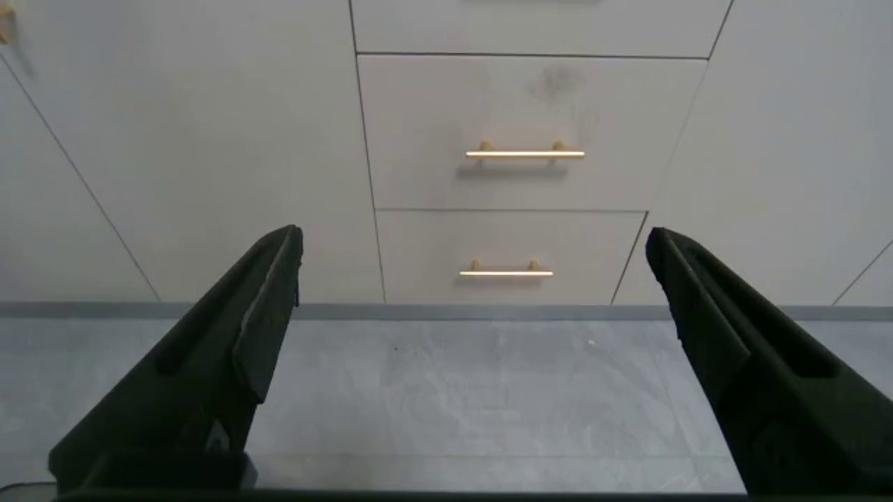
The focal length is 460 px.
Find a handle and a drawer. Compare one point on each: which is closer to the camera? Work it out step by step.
Handle: pixel (560, 152), depth ≈ 62.6 cm
Drawer: pixel (578, 243), depth ≈ 77.2 cm
Compare the depths: 62.6 < 77.2
Closer to the camera: handle
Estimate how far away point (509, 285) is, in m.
0.858
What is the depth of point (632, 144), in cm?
63.4
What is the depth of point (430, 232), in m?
0.734
